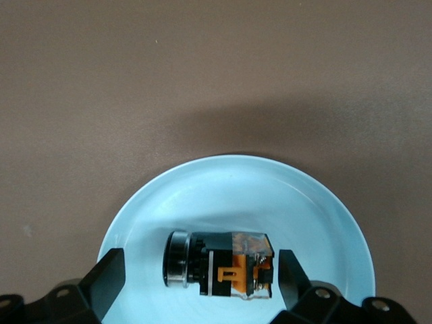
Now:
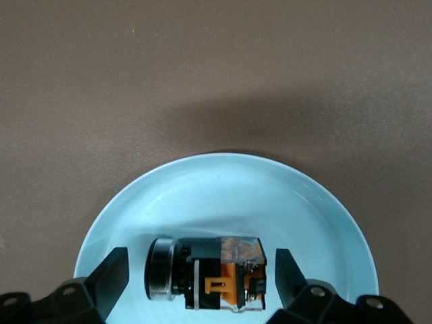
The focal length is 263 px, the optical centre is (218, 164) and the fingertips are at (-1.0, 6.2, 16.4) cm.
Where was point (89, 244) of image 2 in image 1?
[111, 236]
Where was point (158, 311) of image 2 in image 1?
[174, 298]
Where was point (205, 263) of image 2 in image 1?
[218, 254]
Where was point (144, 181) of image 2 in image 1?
[161, 180]
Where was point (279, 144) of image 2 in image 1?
[286, 148]
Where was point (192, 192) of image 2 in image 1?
[205, 189]
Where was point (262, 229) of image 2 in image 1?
[270, 225]
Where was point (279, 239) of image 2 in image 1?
[284, 235]
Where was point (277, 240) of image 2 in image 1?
[282, 236]
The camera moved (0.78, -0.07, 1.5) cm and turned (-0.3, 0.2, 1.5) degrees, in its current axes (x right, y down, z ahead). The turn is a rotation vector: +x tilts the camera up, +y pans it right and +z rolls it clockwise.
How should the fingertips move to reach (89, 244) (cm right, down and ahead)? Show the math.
In image 1: (111, 236)
Lens distortion: small
Corrected for the turn = (111, 236) rotated by (0.3, -0.2, -1.5) degrees = (112, 237)
Shift in x = 112 - 89 = 23 px
Pixels from centre = 112 - 218 = -106 px
Depth = (focal length × move right - pixels from centre × move ahead) / shift = (263 × 0.78 - (-106) × 1.5) / 23 = (205.14 - (-159)) / 23 = 364.14 / 23 = 15.8 cm
Right of the camera = (x - centre x) × depth / focal length = (89 - 218) × 15.8 / 263 = -7.7 cm
Down from the camera = (y - centre y) × depth / focal length = (244 - 164) × 15.8 / 263 = 4.8 cm
Offset = (right, down, depth) - fingertips = (-7.7, 4.8, 15.8) - (-1.0, 6.2, 16.4) = (-6.7, -1.4, -0.6) cm
Would closing now pinch that exact spot? no
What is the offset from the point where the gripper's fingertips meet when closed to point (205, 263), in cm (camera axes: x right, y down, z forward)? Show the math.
In image 1: (218, 254)
Lens distortion: small
Corrected for the turn = (218, 254) rotated by (0.3, -0.2, -1.5) degrees = (219, 252)
Shift in x = 219 - 205 = 14 px
Pixels from centre = 219 - 218 = 1 px
Depth = (focal length × move right - pixels from centre × move ahead) / shift = (263 × 0.78 - 1 × 1.5) / 14 = (205.14 - 1.5) / 14 = 203.64 / 14 = 14.5 cm
Right of the camera = (x - centre x) × depth / focal length = (205 - 218) × 14.5 / 263 = -0.7 cm
Down from the camera = (y - centre y) × depth / focal length = (263 - 164) × 14.5 / 263 = 5.5 cm
Offset = (right, down, depth) - fingertips = (-0.7, 5.5, 14.5) - (-1.0, 6.2, 16.4) = (0.3, -0.7, -1.9) cm
Would closing now pinch that exact spot? yes
